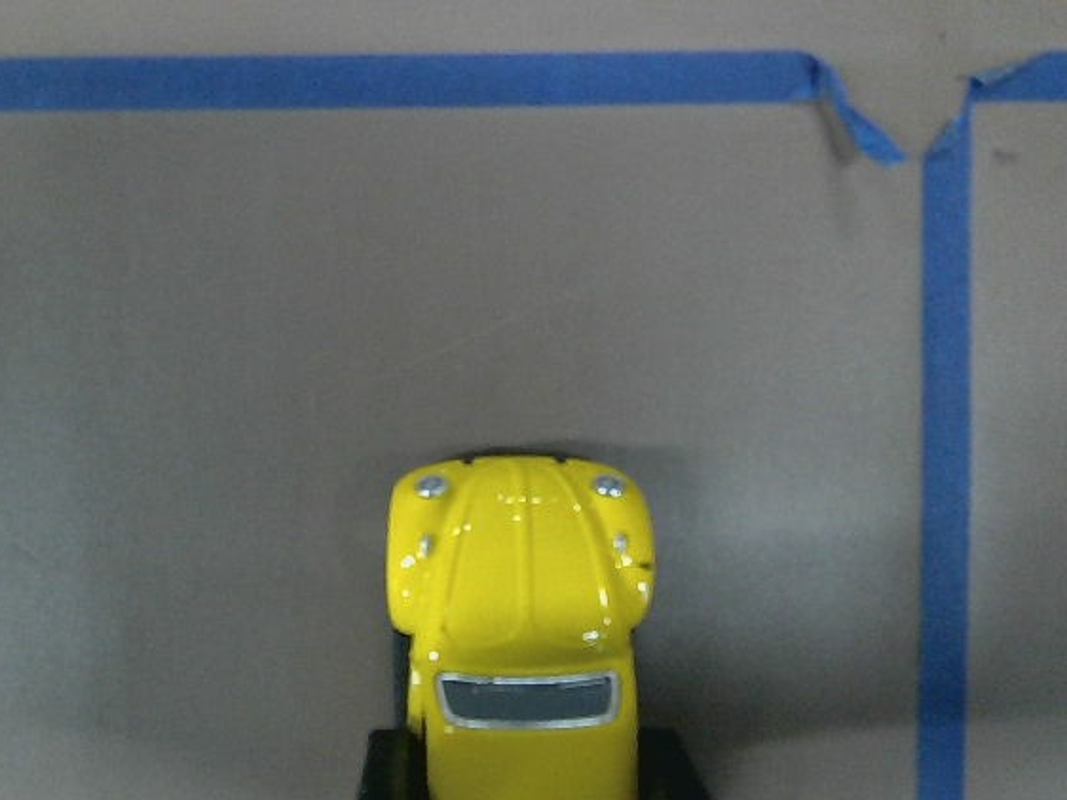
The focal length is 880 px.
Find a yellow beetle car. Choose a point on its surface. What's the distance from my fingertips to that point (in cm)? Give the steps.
Where the fingertips would meet: at (532, 775), depth ≈ 16.0 cm
Yellow beetle car: at (521, 555), depth ≈ 14.5 cm
Ahead = object depth - fingertip depth = 14.5 - 16.0 = -1.5 cm
Right of the fingertips ≈ -0.3 cm
Down from the fingertips ≈ -4.2 cm
Straight-line distance = √(ahead² + right² + down²) = √((-1.5)² + (-0.3)² + (-4.2)²) = 4.5 cm
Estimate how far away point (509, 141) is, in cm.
17.3
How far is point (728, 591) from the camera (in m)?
0.180
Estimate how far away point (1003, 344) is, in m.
0.178
